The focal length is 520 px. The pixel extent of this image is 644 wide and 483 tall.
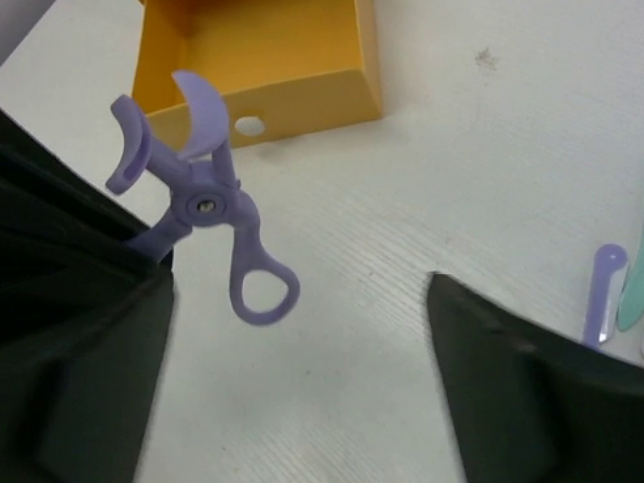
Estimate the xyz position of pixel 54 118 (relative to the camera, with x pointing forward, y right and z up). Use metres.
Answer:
(0.493, -0.268, 0.123)

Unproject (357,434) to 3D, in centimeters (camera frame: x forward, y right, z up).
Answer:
(30.8, 2.0, -11.2)

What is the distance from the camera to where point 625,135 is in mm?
310

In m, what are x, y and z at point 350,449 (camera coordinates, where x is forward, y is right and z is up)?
(0.306, 0.016, -0.121)

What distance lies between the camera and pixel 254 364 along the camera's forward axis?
342 millimetres

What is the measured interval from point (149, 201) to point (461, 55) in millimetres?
267

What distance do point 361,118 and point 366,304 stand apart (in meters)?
0.133

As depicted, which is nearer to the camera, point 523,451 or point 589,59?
point 523,451

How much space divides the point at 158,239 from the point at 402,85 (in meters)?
0.275

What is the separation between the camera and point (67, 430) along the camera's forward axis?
0.271 ft

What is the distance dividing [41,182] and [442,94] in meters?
0.294

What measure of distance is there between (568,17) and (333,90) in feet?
0.554

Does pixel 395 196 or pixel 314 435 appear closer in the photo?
pixel 314 435

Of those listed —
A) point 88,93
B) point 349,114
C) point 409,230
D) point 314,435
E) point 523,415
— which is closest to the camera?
point 523,415

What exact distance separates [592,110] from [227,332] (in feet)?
0.905

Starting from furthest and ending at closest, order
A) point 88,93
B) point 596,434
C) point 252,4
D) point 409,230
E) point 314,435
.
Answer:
1. point 88,93
2. point 252,4
3. point 409,230
4. point 314,435
5. point 596,434

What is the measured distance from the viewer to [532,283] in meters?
0.302

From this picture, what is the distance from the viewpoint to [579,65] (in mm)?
333

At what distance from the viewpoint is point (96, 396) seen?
3.70 inches

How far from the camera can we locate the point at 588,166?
0.312m

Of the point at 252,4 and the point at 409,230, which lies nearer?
the point at 409,230

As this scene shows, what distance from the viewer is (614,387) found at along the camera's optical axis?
0.068 meters

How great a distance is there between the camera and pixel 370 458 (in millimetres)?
301
